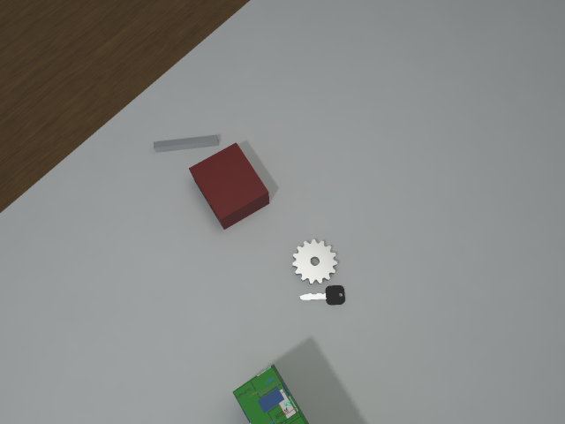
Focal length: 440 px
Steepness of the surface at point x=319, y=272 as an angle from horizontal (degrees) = 0
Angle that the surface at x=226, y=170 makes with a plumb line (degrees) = 90
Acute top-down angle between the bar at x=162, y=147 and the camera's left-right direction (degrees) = 7
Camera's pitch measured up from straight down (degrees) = 19
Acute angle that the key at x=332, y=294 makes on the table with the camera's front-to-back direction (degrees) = 86
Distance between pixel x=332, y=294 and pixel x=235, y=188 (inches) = 6
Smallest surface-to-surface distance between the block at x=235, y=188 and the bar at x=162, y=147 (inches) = 1
